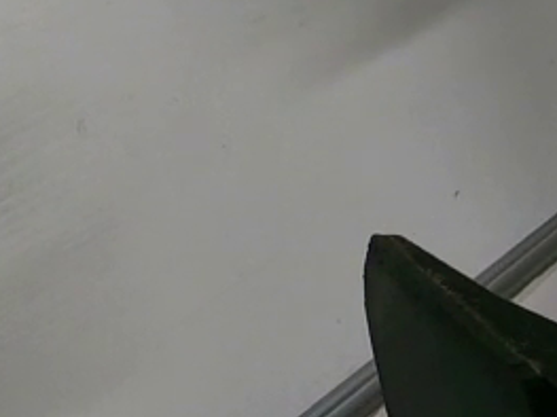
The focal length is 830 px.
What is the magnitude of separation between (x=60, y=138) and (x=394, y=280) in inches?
9.22

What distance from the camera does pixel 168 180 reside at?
1.236ft

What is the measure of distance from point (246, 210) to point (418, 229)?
4.92 inches

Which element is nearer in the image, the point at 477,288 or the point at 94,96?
the point at 477,288

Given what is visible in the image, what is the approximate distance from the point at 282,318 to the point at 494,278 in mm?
170

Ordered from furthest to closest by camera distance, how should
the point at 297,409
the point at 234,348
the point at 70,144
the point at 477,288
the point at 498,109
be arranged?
the point at 498,109
the point at 297,409
the point at 234,348
the point at 70,144
the point at 477,288

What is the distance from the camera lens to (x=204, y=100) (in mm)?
379

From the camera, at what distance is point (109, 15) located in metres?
0.340

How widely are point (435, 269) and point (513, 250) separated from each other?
0.443 m

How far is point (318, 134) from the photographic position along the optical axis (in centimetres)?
42.8

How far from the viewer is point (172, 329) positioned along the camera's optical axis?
0.397 m

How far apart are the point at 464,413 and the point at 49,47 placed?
10.44 inches

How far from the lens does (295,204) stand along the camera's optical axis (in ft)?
1.405

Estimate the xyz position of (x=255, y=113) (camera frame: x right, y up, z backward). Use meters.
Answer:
(-0.012, 0.046, -0.399)

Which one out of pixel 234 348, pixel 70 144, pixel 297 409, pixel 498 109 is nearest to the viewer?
pixel 70 144

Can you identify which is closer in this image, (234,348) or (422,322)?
(422,322)

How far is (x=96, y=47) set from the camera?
34.0 centimetres

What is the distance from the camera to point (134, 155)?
0.362 m

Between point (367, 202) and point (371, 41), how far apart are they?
86 mm

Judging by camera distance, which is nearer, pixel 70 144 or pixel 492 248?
pixel 70 144

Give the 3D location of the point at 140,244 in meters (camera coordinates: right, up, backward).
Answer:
(-0.063, -0.016, -0.375)

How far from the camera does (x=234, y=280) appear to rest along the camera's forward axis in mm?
413

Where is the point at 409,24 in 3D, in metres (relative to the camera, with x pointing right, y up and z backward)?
(0.069, 0.098, -0.451)
